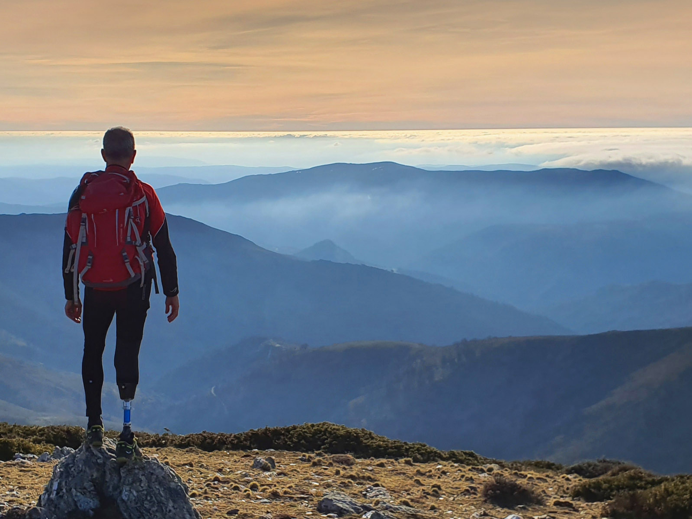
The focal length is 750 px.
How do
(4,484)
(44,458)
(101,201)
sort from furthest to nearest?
(44,458) > (4,484) > (101,201)

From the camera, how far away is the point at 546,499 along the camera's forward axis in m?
13.9

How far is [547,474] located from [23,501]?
11.7 meters

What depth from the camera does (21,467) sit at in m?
13.2

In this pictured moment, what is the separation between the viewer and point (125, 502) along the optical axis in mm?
8889

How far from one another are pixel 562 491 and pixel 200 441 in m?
8.83

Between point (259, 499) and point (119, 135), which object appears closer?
point (119, 135)

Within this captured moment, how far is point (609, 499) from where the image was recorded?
1375 centimetres

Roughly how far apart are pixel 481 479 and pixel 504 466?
3.74 m

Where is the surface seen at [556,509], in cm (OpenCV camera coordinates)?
(371, 440, 1308)

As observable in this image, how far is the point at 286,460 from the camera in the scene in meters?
16.5

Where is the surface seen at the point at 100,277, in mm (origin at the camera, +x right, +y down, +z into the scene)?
(-2895, 217, 8820)

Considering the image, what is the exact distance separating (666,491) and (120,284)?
9.91 m

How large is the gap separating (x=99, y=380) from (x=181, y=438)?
1070cm

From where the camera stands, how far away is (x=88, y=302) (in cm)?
906

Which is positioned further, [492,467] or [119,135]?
[492,467]

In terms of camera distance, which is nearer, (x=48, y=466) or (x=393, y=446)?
(x=48, y=466)

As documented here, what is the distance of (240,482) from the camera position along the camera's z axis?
42.9 ft

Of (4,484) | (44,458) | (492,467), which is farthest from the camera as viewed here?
(492,467)

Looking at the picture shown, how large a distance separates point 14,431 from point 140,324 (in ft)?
38.3

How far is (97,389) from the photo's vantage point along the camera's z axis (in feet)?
30.8

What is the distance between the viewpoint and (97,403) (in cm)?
934

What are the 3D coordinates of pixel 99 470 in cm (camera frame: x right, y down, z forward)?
(-302, 258, 913)
